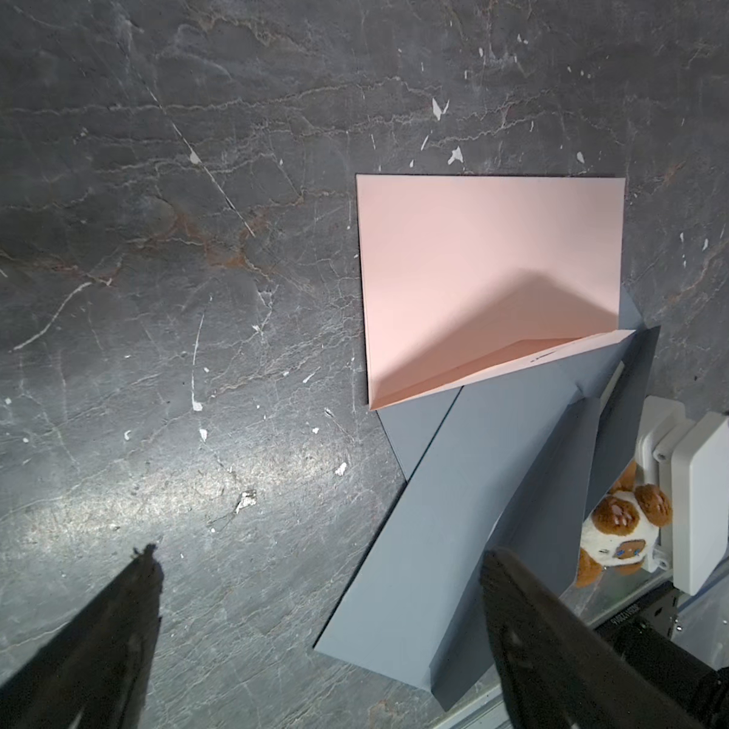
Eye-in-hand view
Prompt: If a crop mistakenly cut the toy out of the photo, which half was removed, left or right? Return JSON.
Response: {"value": "right"}

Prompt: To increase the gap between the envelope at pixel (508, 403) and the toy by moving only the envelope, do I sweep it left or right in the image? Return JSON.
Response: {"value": "left"}

